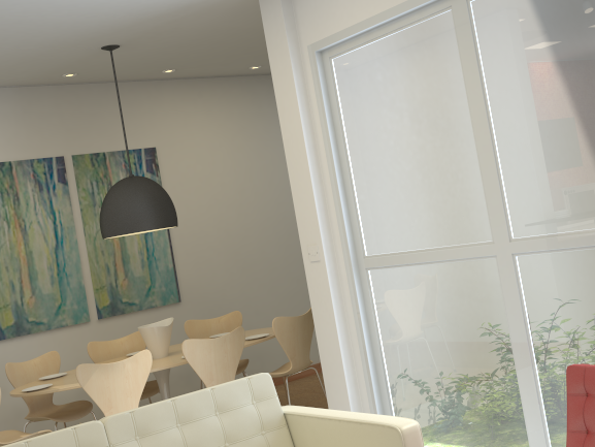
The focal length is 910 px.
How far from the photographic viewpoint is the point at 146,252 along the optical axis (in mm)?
8727

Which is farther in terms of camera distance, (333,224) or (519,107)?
(333,224)

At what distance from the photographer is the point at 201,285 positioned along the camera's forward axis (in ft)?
29.6

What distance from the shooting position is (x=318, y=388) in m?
8.77

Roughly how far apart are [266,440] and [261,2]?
10.9 ft

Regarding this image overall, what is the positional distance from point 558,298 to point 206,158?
5.18 meters

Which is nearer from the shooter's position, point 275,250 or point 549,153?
point 549,153

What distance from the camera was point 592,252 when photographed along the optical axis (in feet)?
14.5

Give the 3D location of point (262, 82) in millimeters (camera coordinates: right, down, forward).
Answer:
(-368, -1495, 9636)

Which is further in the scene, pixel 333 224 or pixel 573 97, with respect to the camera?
pixel 333 224

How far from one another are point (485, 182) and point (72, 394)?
4776 millimetres

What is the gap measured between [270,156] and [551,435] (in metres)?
5.37

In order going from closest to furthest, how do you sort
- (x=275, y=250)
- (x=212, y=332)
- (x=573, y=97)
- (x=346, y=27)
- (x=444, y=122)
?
1. (x=573, y=97)
2. (x=444, y=122)
3. (x=346, y=27)
4. (x=212, y=332)
5. (x=275, y=250)

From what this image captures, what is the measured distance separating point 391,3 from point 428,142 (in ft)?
2.78

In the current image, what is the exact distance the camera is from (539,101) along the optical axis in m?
4.55

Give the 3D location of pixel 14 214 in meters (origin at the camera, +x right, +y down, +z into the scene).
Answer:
(-2.44, -0.09, 8.09)

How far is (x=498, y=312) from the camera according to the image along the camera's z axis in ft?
16.4

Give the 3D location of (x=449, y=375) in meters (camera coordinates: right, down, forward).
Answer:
(0.90, 0.90, 5.42)

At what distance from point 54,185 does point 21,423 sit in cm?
206

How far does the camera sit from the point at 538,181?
464 centimetres

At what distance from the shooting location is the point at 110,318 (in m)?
8.49

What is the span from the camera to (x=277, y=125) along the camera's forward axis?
9.69 m

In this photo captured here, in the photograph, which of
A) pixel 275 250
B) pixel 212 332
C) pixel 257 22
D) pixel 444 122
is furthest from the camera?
pixel 275 250
